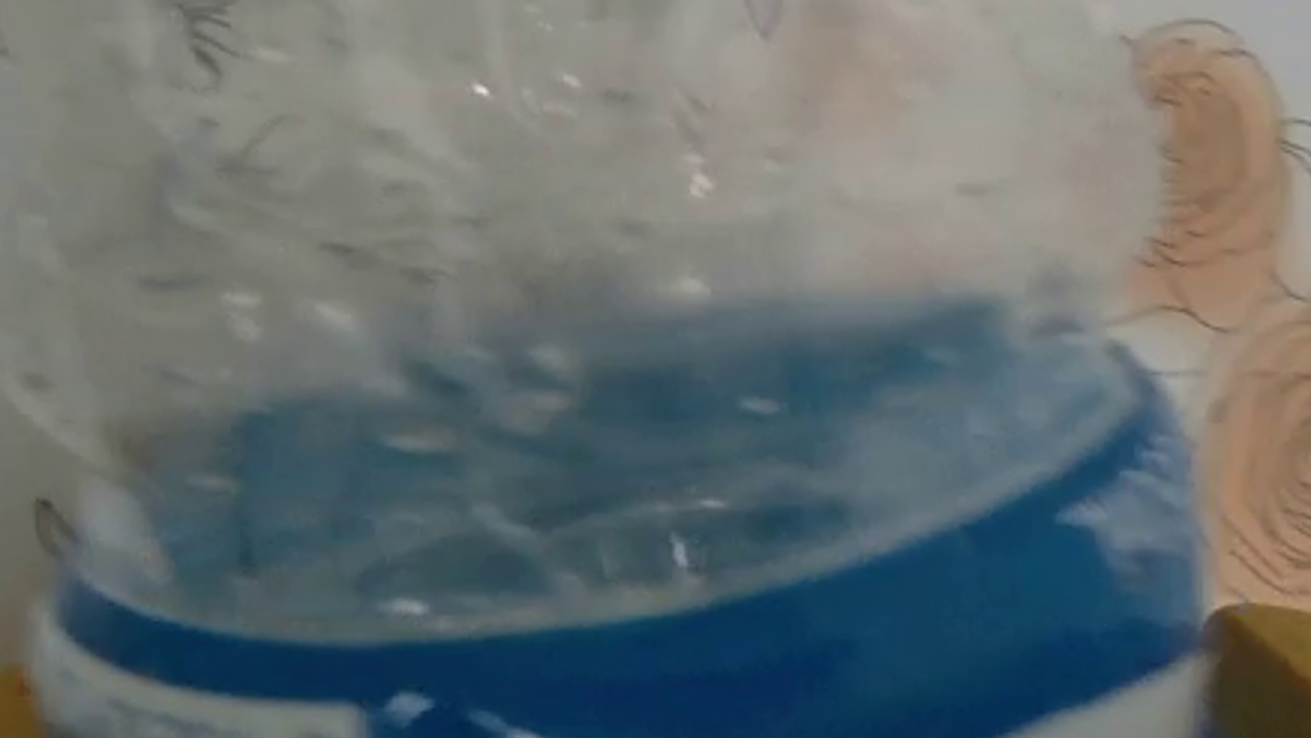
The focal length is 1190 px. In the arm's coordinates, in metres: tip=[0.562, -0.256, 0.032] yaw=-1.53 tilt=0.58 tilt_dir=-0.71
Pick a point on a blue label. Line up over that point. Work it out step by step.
Blue label: pixel (622, 412)
Where the gripper would land: (722, 671)
Offset right in the picture ≈ -0.006 m
Offset up in the picture ≈ 0.021 m
Picture right, in the arm's axes = (cos(yaw), sin(yaw)) = (cos(-1.53), sin(-1.53)) = (0.041, -0.999)
Picture up, in the arm's axes = (-sin(yaw), cos(yaw)) = (0.999, 0.041)
Move = offset right * picture right + offset up * picture up = -0.006 * (0.041, -0.999) + 0.021 * (0.999, 0.041) = (0.021, 0.007) m
New position = tip + move = (0.562, -0.256) + (0.021, 0.007) = (0.583, -0.249) m
Length of the move = sqrt(0.021^2 + 0.007^2) = 0.022 m
Already lined up (within 0.02 m)? 0.022 >= 0.02, so no
